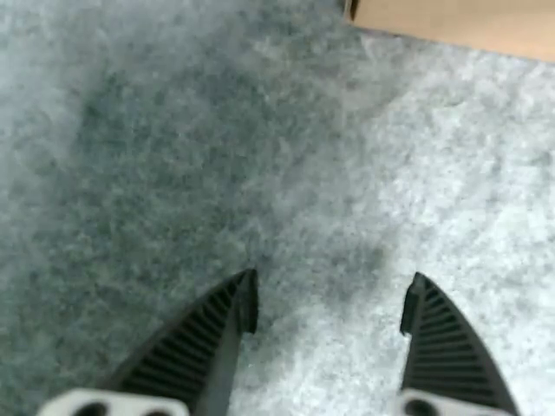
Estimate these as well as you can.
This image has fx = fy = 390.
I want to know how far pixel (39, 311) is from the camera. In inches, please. Roughly 5.1in from the viewpoint.
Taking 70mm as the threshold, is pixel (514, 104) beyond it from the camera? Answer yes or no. Yes
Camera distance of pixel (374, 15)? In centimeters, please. That's 13.5cm.
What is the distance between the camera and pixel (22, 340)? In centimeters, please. The depth is 12.7cm.
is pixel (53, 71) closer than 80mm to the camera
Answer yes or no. No
